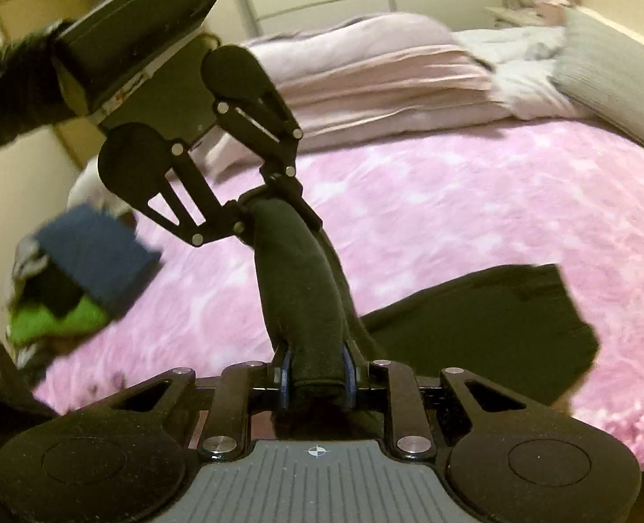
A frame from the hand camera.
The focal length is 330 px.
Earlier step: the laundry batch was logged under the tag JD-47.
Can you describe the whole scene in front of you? I'm looking at a bed with a mottled pink cover, with pale bedding bunched up at the back and a grey pillow to the right. Two black grippers are holding a dark green piece of fabric above the bed. On the left is a pile of folded cloth in blue, black and bright green.
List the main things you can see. Two grippers, dark green fabric, pink bedspread, folded bedding, pillow, pile of clothes
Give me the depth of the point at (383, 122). 0.731 metres
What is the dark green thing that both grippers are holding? It is a dark green piece of fabric, probably a garment.
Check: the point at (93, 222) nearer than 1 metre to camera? yes
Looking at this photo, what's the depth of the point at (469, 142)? 0.680 metres
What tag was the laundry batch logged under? JD-47
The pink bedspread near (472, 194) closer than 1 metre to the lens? yes
